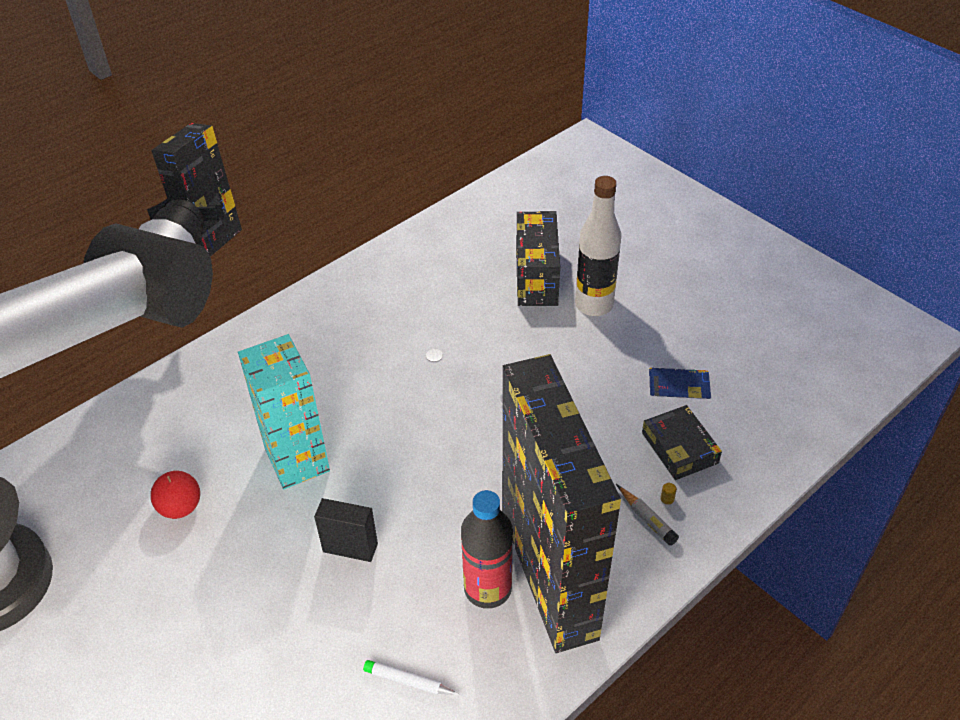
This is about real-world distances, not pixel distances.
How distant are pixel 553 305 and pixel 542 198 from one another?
267 millimetres

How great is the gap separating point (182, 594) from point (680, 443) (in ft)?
2.171

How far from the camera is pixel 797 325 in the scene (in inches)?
59.96

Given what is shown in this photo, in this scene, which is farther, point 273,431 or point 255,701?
point 273,431

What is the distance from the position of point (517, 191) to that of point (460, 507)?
665 millimetres

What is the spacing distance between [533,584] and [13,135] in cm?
305.7

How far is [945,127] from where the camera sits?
4.452 ft

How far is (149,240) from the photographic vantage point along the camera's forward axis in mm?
1256

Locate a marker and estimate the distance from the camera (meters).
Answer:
(650, 517), 1.274 meters

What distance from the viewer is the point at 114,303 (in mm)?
1190

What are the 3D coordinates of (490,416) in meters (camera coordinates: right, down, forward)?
(0.015, 0.079, 1.411)

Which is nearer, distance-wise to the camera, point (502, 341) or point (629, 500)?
point (629, 500)

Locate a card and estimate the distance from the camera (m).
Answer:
(679, 383), 1.447 m

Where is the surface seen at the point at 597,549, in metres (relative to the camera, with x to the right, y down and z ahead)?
(0.119, 0.192, 1.023)

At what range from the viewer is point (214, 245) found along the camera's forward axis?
4.875 feet

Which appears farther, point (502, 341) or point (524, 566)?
point (502, 341)

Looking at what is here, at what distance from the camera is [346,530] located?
47.71 inches

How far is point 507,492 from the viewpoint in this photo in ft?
4.025

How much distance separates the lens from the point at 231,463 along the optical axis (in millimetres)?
1363
